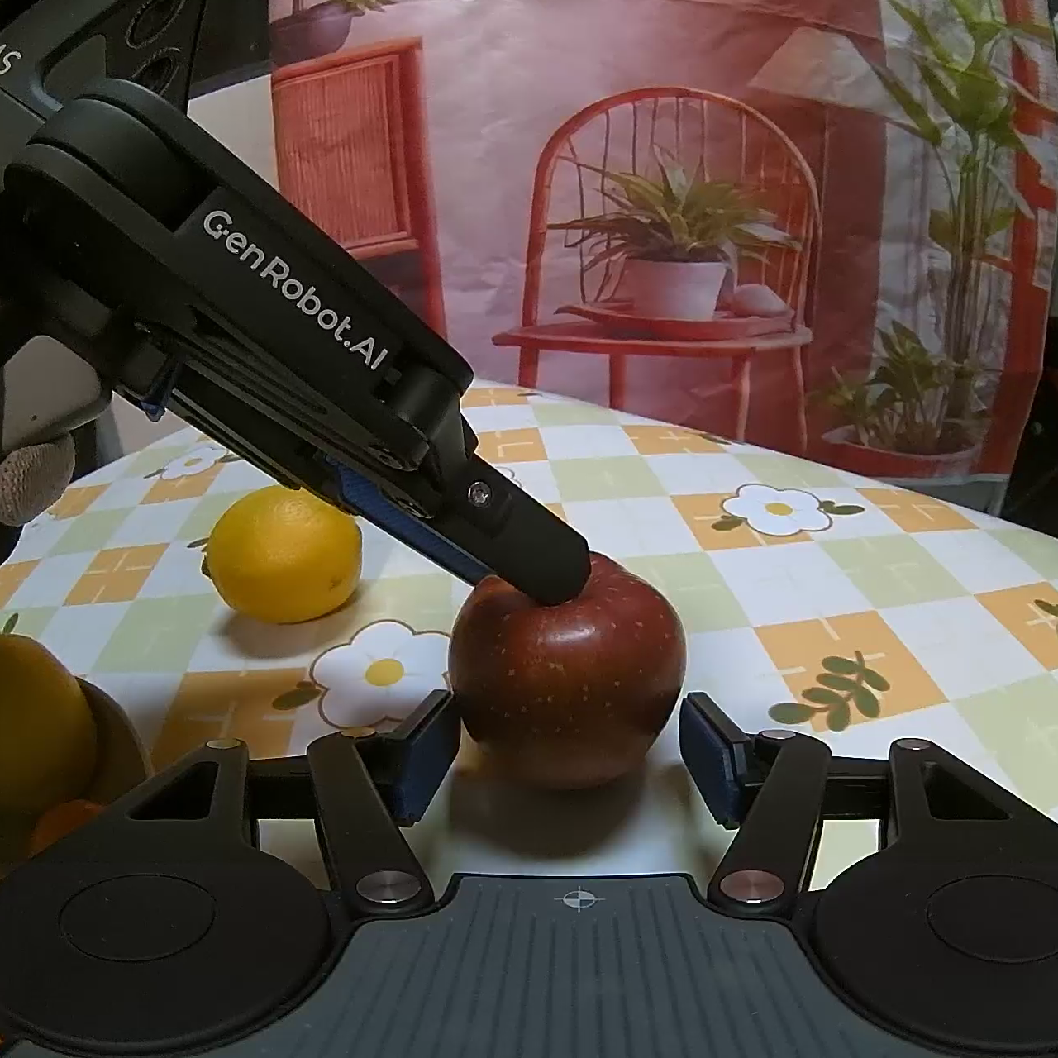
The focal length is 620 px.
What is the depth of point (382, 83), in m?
0.576
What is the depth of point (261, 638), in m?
0.223
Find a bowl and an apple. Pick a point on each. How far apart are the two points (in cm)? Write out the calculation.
Bowl: at (116, 741), depth ≈ 14.3 cm
Apple: at (566, 687), depth ≈ 11.9 cm
Difference in the image plane ≈ 14.0 cm
Depth difference = 14.3 − 11.9 = 2.4 cm
Total distance = √(difference in the image plane² + depth difference²) = √(14.0² + 2.4²) = 14.2 cm
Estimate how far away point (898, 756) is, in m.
0.081
